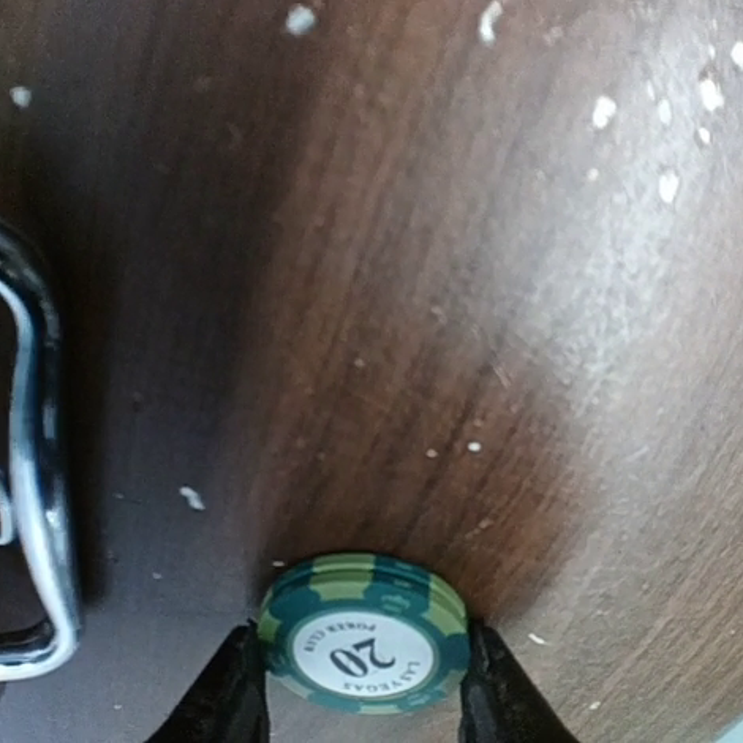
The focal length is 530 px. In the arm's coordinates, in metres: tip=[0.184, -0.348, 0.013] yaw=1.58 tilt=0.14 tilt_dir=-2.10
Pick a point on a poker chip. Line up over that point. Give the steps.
Poker chip: pixel (364, 631)
Going straight down, the gripper lands at: (363, 655)
Error right in the picture: about 0.000 m
Error up in the picture: about 0.014 m
Picture right, in the arm's axes = (cos(yaw), sin(yaw)) = (cos(1.58), sin(1.58)) = (-0.009, 1.000)
Picture up, in the arm's axes = (-sin(yaw), cos(yaw)) = (-1.000, -0.009)
Move = error right * picture right + error up * picture up = 0.000 * (-0.009, 1.000) + 0.014 * (-1.000, -0.009) = (-0.014, 0.000) m
Target = tip + move = (0.184, -0.348) + (-0.014, 0.000) = (0.170, -0.348) m
Distance to move = sqrt((-0.014)^2 + 0.000^2) = 0.014 m
Lined up before the move (within 0.02 m)? 0.014 < 0.02, so yes
